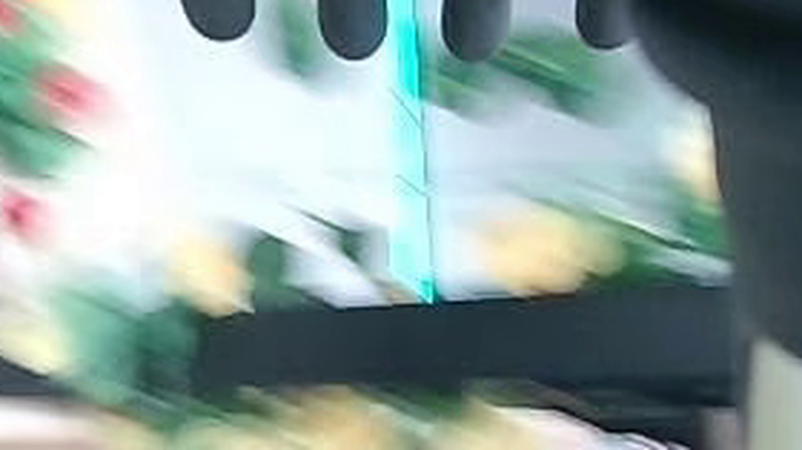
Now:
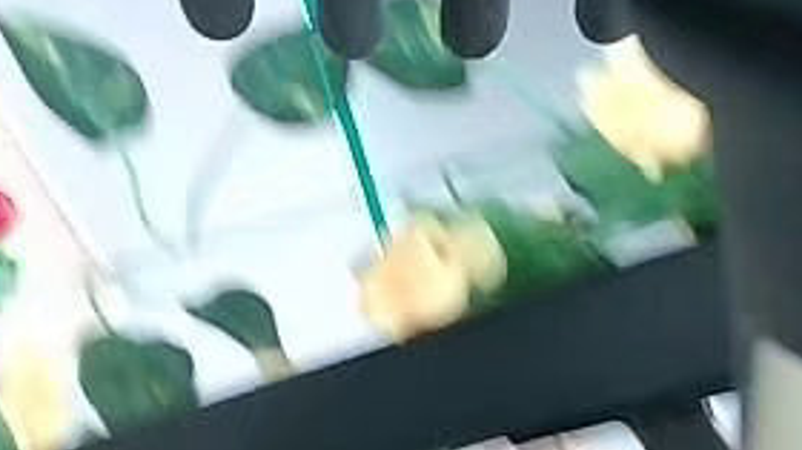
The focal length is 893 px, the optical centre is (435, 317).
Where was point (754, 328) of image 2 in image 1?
on the gripper
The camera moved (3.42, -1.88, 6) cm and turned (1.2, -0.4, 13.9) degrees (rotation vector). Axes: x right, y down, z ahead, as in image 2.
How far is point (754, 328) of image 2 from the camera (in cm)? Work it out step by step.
In image 1: it moves with the camera, so can't triangulate
Estimated depth ~ 7.0 cm
